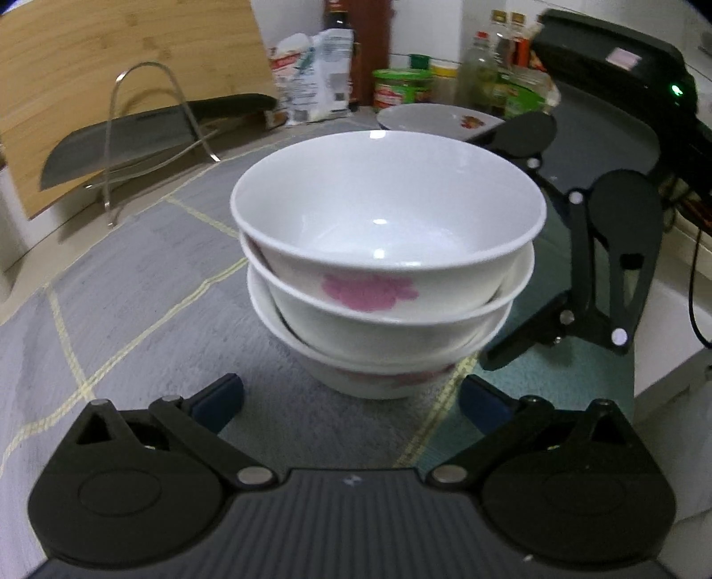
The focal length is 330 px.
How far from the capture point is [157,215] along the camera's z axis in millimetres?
270

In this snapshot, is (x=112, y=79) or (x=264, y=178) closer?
(x=264, y=178)

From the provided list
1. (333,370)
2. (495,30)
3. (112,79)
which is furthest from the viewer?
(495,30)

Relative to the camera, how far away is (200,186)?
0.306 meters

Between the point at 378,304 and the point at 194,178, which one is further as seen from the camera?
the point at 194,178

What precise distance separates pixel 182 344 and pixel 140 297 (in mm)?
61

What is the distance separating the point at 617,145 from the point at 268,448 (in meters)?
0.224

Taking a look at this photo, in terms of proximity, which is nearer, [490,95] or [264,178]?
[264,178]

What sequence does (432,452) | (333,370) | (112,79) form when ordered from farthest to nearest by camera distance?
(112,79) > (432,452) > (333,370)

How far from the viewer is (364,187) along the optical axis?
152 mm

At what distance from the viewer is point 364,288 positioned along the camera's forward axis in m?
0.076

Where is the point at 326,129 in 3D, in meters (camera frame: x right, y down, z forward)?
(-0.036, -0.235, 0.421)

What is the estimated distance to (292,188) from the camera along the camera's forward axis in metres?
0.137

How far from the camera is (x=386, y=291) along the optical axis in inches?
3.00

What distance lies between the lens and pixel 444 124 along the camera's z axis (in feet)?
1.225

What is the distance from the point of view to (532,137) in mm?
164

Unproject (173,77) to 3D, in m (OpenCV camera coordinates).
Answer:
(-0.185, -0.229, 0.250)

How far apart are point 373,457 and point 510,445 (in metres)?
0.074

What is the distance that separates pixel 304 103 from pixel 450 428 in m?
0.464

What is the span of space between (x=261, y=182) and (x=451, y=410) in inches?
5.08

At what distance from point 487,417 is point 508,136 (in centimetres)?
17.1

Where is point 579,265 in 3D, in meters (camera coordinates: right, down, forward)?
(0.104, -0.015, 0.126)

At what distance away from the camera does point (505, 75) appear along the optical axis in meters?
0.497
